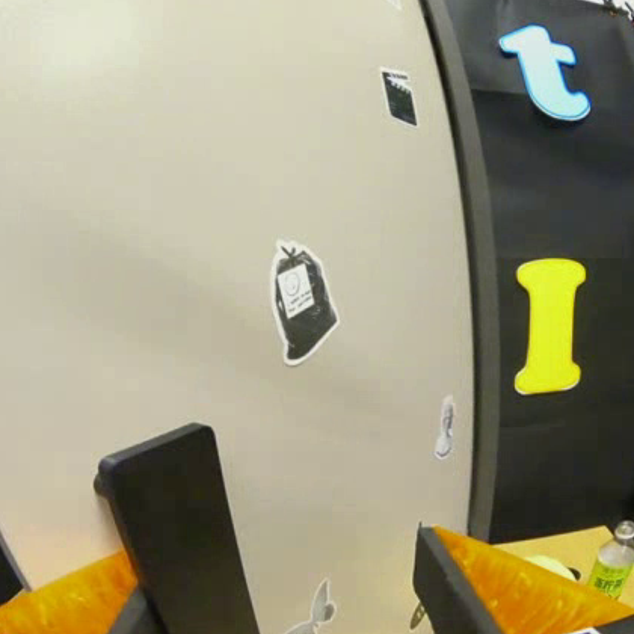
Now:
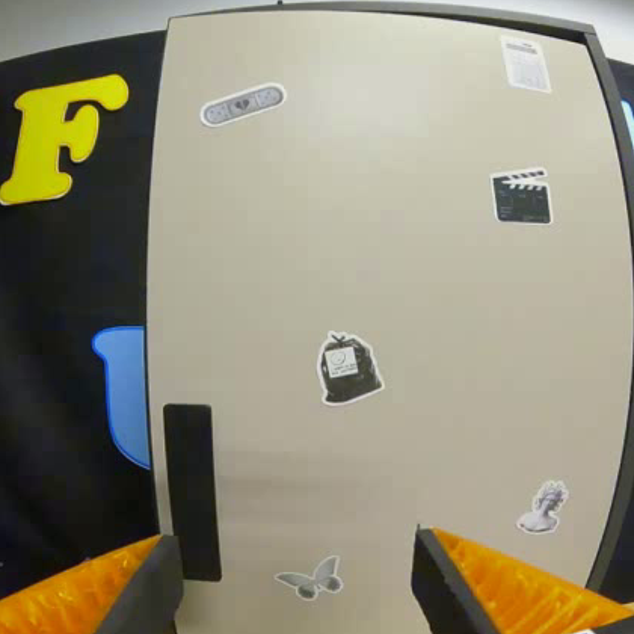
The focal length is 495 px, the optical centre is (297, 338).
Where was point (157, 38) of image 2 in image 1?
hidden
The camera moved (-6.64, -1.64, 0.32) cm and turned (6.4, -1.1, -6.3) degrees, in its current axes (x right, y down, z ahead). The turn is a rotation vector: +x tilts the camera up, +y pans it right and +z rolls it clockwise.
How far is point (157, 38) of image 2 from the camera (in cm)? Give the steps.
Match in image 1: hidden, so can't triangulate
Depth by eye ≈ 90.0 cm
